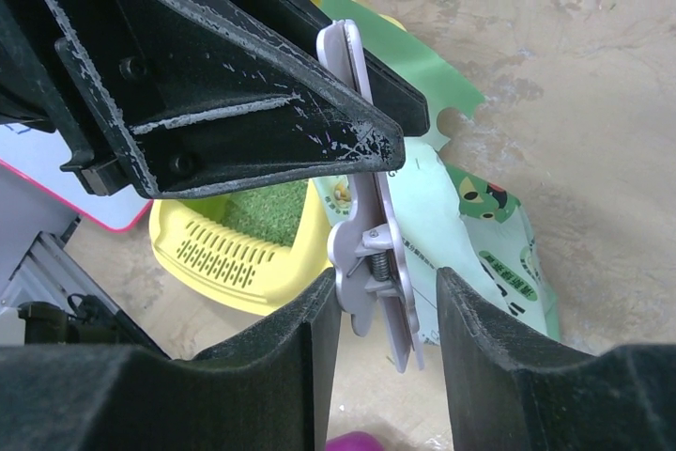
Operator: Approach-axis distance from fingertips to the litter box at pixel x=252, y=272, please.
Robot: 15.0 centimeters in the pointing direction.
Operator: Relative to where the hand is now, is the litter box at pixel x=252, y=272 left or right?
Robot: The answer is left.
